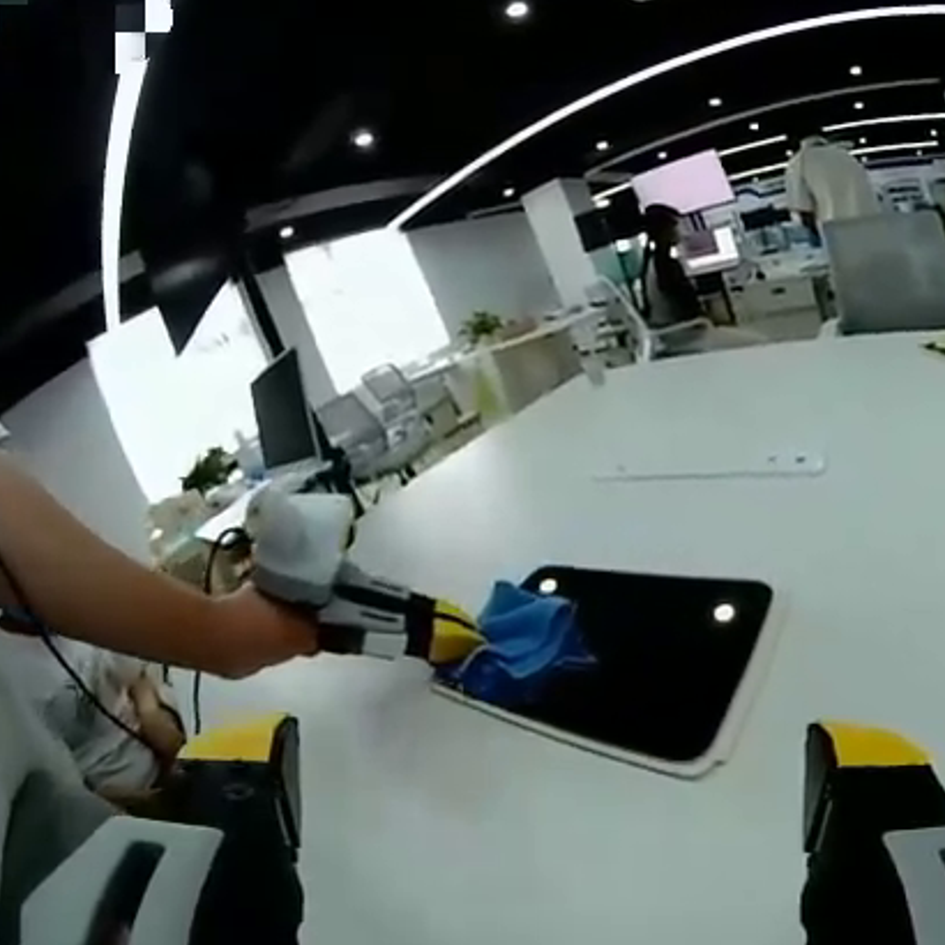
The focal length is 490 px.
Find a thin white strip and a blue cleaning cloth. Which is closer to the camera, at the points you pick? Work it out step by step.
Thin white strip: at (579, 104), depth: about 306.4 cm
Blue cleaning cloth: at (533, 637), depth: about 34.4 cm
Comparison: 34.4 < 306.4
Closer: blue cleaning cloth
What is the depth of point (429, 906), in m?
0.186
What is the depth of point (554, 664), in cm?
32.5
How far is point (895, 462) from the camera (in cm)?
38.0
